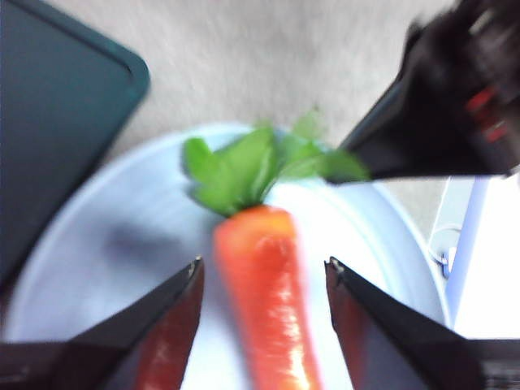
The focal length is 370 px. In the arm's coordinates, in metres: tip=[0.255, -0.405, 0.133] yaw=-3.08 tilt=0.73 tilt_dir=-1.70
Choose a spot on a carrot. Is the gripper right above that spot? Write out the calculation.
Carrot: at (264, 301)
Spot straight below the gripper: (236, 297)
Offset right in the picture ≈ -0.003 m
Offset up in the picture ≈ -0.012 m
Picture right, in the arm's axes = (cos(yaw), sin(yaw)) = (cos(-3.08), sin(-3.08)) = (-0.998, -0.062)
Picture up, in the arm's axes = (-sin(yaw), cos(yaw)) = (0.062, -0.998)
Move = offset right × picture right + offset up × picture up = -0.003 × (-0.998, -0.062) + (-0.012) × (0.062, -0.998) = (0.002, 0.012) m
New position = tip + move = (0.255, -0.405) + (0.002, 0.012) = (0.257, -0.393) m
Length of the move = √(0.002² + 0.012²) = 0.012 m
Lined up (within 0.02 m)? 0.012 < 0.02, so yes
